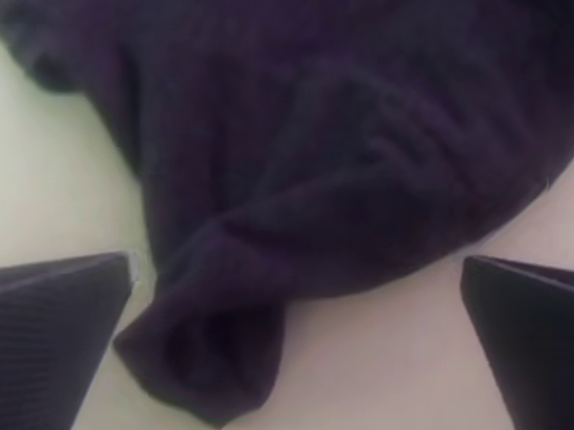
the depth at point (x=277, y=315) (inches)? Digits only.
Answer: 7.7
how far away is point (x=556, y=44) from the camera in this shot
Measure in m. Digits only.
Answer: 0.164
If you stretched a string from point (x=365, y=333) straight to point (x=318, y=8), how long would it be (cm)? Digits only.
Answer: 12.5
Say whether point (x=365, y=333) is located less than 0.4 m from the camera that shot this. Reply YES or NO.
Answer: YES
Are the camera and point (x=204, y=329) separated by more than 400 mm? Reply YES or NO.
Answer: NO
